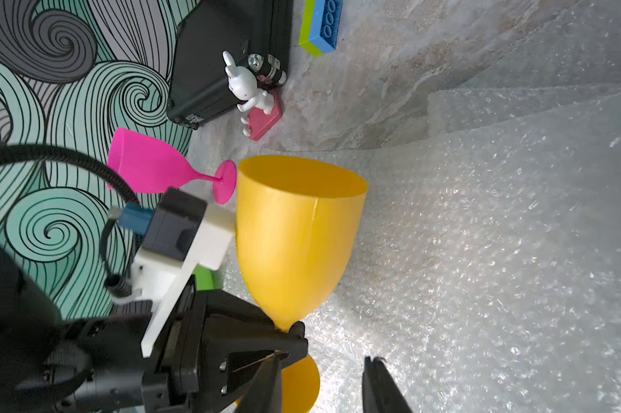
Input: If each object's y is its pixel distance from the top edge of the image, which is nearer zero, the rabbit figurine or the green-and-blue block seen at 323,5?
Output: the green-and-blue block
Input: In a Cartesian frame with y pointing up over the image, would subtracting the y of the green-and-blue block seen at 323,5 from the y of the rabbit figurine give a negative or positive number?
Output: negative
